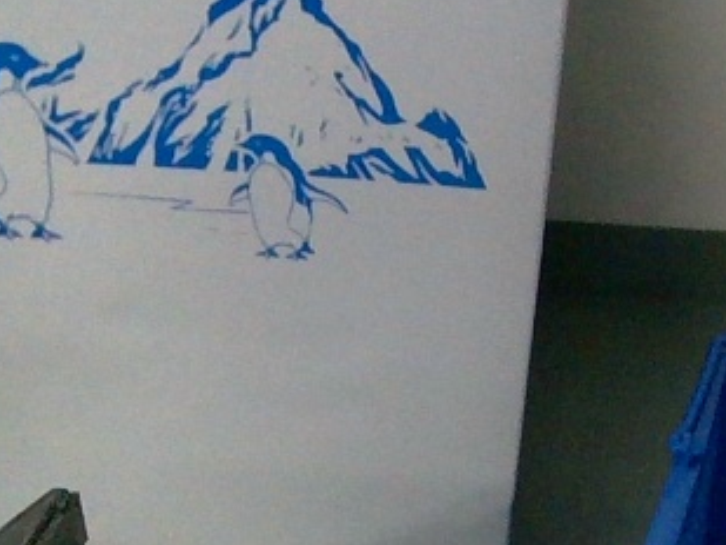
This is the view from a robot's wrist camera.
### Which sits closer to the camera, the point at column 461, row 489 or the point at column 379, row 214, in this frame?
the point at column 379, row 214

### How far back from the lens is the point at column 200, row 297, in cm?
60.8 cm

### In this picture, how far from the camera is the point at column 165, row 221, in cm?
58.7 cm

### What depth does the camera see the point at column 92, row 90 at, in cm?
55.6 cm

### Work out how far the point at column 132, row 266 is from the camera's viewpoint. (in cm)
60.6 cm

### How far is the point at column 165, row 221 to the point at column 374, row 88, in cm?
15.9 cm

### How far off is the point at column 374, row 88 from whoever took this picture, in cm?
52.7 cm

